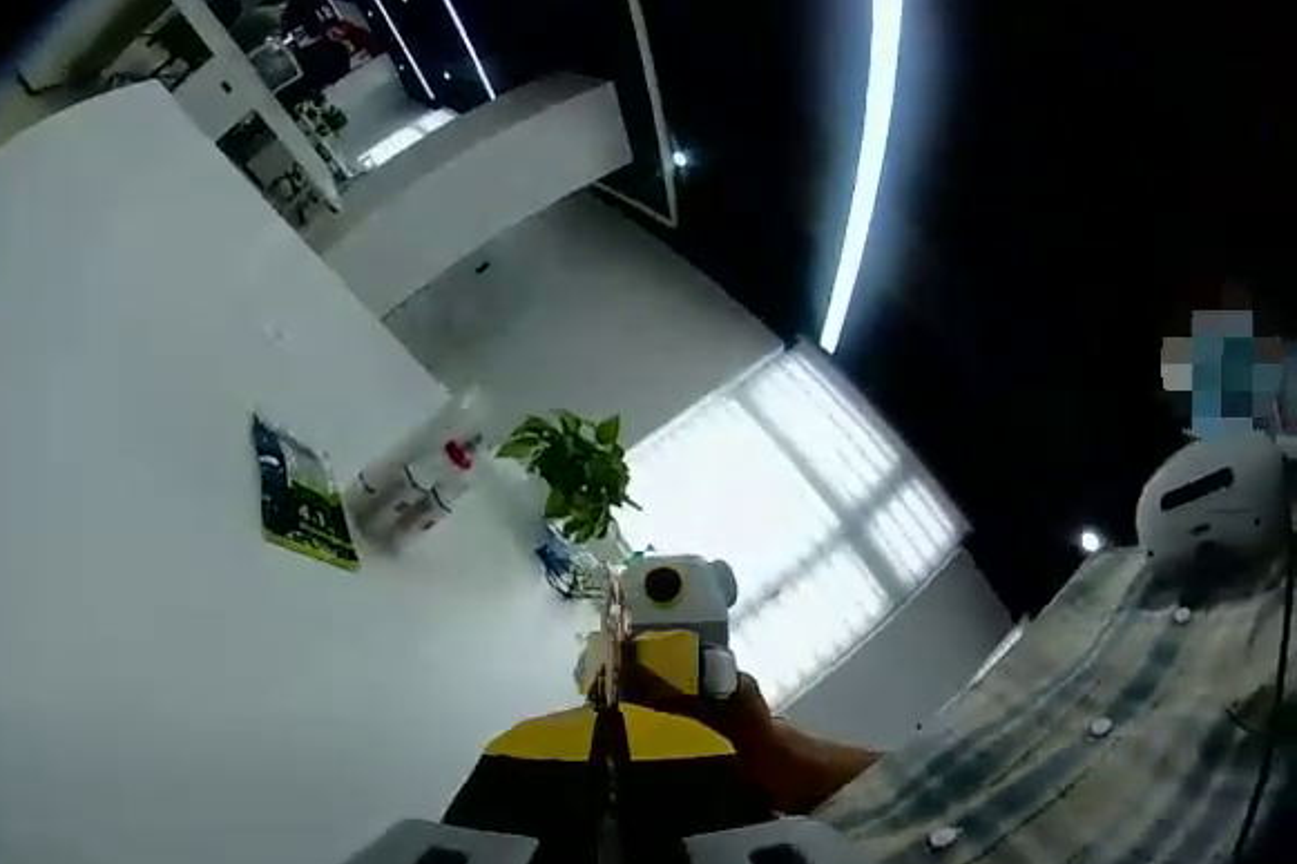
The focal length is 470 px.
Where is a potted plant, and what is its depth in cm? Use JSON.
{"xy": [574, 452], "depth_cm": 121.2}
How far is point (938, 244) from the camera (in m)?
1.683
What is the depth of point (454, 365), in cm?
322.1
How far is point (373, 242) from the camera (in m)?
2.254
